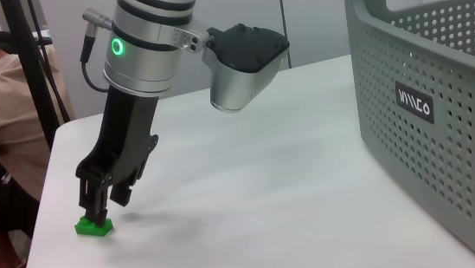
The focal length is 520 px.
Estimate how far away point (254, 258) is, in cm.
43.5
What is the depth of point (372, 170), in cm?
53.5
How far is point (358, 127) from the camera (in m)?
0.626
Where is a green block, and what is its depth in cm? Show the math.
Pixel: (93, 228)
Edges: (75, 224), (112, 228)
Size in the image = √((112 − 75)² + (228 − 224)²) = 37 px
Real size ≈ 3.5 cm
Distance = focal length × real size ÷ size in the image = 520 × 3.5 ÷ 37 = 49.2 cm
